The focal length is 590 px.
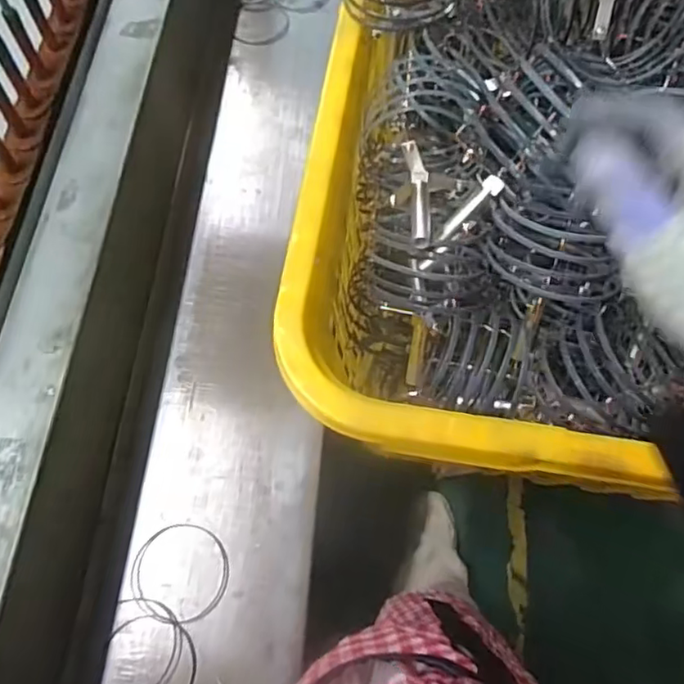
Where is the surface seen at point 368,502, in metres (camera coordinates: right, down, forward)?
(0.041, 0.247, 0.910)

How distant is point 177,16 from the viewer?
933 millimetres

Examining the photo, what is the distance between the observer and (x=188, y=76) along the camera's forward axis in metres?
1.03

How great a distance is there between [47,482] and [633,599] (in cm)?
127.6

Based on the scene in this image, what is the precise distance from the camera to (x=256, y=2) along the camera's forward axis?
1196mm

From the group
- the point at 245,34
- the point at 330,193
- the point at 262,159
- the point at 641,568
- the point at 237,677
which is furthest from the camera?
the point at 641,568

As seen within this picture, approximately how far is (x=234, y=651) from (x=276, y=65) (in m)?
0.98

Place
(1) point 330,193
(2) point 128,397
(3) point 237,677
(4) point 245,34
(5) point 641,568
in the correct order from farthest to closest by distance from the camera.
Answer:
(5) point 641,568
(4) point 245,34
(2) point 128,397
(3) point 237,677
(1) point 330,193

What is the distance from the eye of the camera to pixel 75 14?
33.92 inches

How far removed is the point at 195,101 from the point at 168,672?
89.7 centimetres

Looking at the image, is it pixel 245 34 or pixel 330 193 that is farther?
pixel 245 34

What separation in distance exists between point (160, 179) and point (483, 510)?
1.09 m

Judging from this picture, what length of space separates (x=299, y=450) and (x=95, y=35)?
65.7 cm

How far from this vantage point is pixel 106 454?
77.2cm

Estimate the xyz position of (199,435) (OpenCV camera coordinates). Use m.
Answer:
(-0.195, 0.128, 0.806)

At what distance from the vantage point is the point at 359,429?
441mm

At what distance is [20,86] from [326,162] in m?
0.53

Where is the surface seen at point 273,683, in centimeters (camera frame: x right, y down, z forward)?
(-7.9, 39.6, 68.6)

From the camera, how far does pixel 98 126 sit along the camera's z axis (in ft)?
2.61

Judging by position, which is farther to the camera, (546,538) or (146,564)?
(546,538)

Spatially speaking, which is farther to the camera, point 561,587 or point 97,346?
point 561,587

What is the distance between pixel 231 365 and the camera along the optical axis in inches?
34.19

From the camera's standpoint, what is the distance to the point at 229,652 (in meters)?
0.71
